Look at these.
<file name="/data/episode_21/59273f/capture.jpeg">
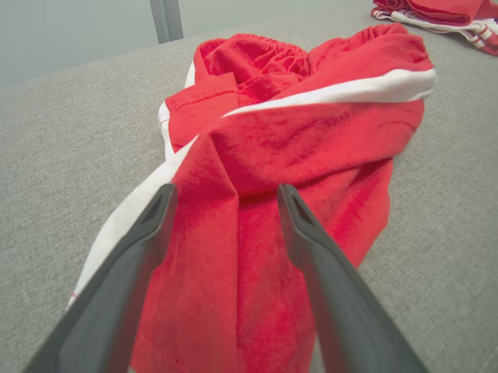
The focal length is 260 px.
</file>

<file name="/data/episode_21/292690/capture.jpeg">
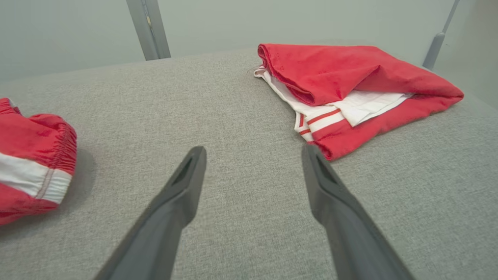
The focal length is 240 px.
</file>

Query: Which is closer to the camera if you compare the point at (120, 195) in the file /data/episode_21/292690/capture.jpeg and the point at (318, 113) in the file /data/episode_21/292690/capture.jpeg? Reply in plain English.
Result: The point at (120, 195) in the file /data/episode_21/292690/capture.jpeg.
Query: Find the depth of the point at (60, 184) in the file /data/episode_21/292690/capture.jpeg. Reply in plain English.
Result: That's 17.3 centimetres.
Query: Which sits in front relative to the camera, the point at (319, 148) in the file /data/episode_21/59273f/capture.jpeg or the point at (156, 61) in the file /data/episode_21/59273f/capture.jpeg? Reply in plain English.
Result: The point at (319, 148) in the file /data/episode_21/59273f/capture.jpeg, it seems.
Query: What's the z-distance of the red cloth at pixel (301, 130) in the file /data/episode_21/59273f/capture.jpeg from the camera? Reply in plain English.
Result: It's roughly 13.4 centimetres from the lens.
